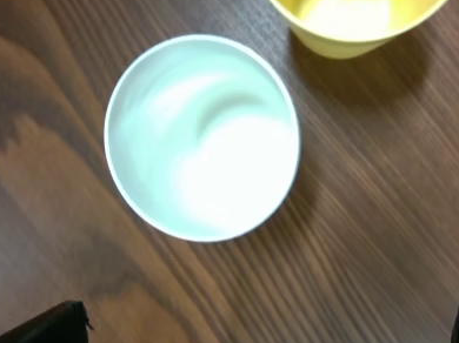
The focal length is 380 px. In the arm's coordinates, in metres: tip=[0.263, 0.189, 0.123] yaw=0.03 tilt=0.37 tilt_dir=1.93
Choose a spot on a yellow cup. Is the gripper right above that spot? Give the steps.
Yellow cup: pixel (348, 9)
Where the gripper would land: (300, 217)
Gap right in the image: about 0.025 m
Gap up in the image: about 0.119 m
Image right, in the arm's axes = (cos(yaw), sin(yaw)) = (cos(0.03), sin(0.03)) = (1.000, 0.030)
Image up, in the arm's axes = (-sin(yaw), cos(yaw)) = (-0.030, 1.000)
Move = gap right * image right + gap up * image up = 0.025 * (1.000, 0.030) + 0.119 * (-0.030, 1.000) = (0.021, 0.120) m
Goal = tip + move = (0.263, 0.189) + (0.021, 0.120) = (0.284, 0.309) m
Length of the move = sqrt(0.021^2 + 0.120^2) = 0.122 m
Lined up (within 0.02 m)? 0.122 >= 0.02, so no
